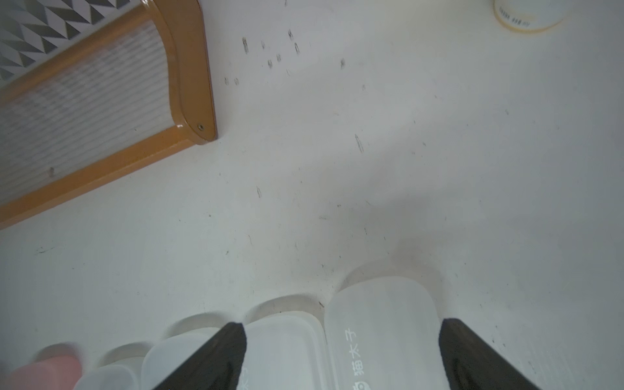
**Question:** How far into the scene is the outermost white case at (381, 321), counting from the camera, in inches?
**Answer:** 6.1

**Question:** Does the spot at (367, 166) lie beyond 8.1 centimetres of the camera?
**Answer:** yes

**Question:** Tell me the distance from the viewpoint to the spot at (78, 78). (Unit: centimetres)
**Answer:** 27.6

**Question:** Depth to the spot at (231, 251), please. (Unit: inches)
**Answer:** 7.6

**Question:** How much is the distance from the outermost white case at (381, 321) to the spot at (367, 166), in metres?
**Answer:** 0.109

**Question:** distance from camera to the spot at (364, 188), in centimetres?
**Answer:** 17.7

